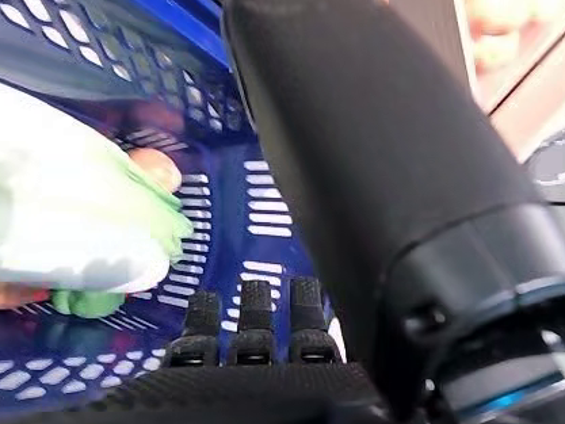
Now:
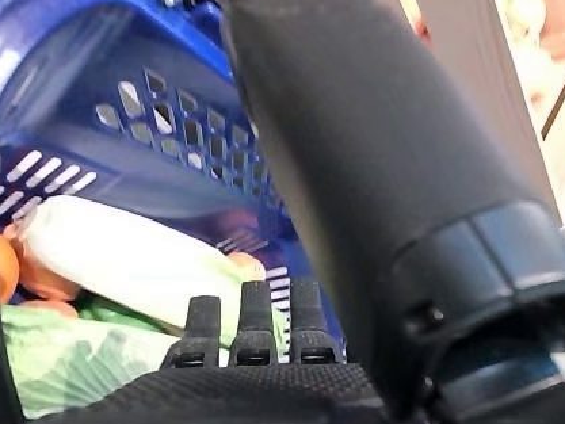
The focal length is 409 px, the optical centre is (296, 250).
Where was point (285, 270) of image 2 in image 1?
[204, 178]
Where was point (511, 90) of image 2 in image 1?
[453, 17]
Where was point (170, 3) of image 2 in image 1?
out of view
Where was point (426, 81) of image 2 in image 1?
on the gripper
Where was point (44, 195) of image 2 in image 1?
out of view
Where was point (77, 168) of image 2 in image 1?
out of view
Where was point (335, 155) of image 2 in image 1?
on the gripper
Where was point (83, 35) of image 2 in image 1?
out of view
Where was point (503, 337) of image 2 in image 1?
on the gripper
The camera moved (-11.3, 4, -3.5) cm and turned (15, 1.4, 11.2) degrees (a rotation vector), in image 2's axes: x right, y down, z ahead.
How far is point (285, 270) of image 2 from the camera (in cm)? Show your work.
In image 1: (204, 178)
Lens distortion: small
Corrected for the turn = (204, 178) rotated by (-15, -1.4, -11.2) degrees = (192, 305)
Disparity in x = 192 − 285 = -93 px
Pixels from centre = 192 − 296 = -104 px
Depth = (focal length × move right − pixels from centre × move ahead) / disparity = (409 × (-11.3) − (-104) × (-3.5)) / (-93) = (-4621.7 − 364) / (-93) = -4985.7 / (-93) = 53.6 cm
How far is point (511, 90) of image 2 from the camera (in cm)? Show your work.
In image 1: (453, 17)
Lens distortion: small
Corrected for the turn = (453, 17) rotated by (-15, -1.4, -11.2) degrees = (393, 122)
Disparity in x = 393 − 511 = -118 px
Pixels from centre = 393 − 296 = 97 px
Depth = (focal length × move right − pixels from centre × move ahead) / disparity = (409 × (-11.3) − 97 × (-3.5)) / (-118) = (-4621.7 − (-339.5)) / (-118) = -4282.2 / (-118) = 36.3 cm
